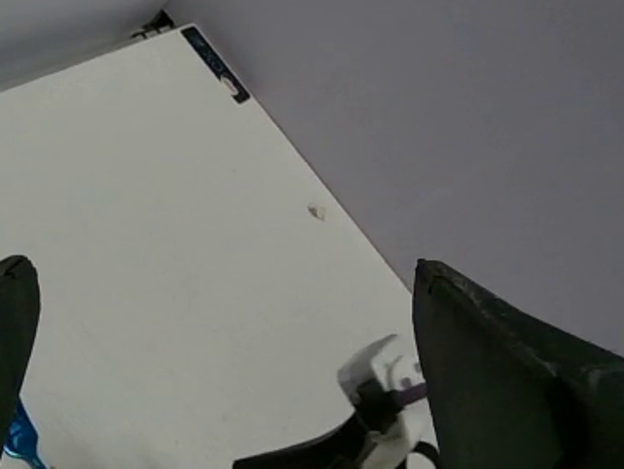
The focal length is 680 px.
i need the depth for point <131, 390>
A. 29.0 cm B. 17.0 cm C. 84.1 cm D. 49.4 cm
D
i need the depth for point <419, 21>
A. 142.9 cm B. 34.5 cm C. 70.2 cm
C
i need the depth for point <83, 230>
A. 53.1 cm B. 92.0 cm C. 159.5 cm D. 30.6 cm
A
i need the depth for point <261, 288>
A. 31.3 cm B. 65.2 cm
B
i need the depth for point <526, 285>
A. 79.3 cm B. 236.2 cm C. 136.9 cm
A
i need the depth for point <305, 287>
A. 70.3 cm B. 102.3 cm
A
